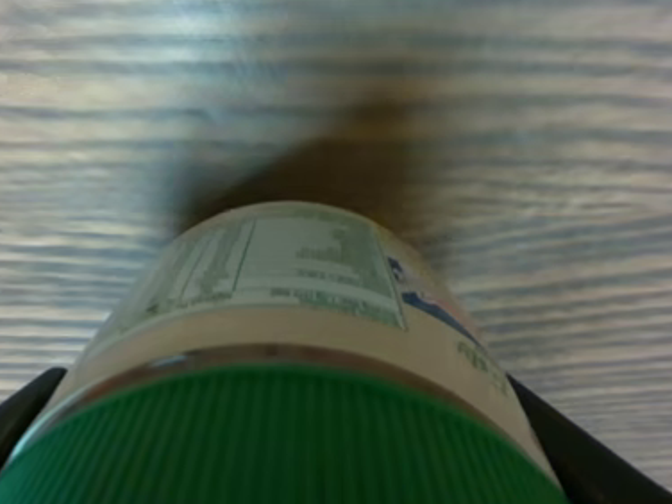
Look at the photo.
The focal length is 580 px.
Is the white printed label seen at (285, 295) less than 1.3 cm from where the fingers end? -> No.
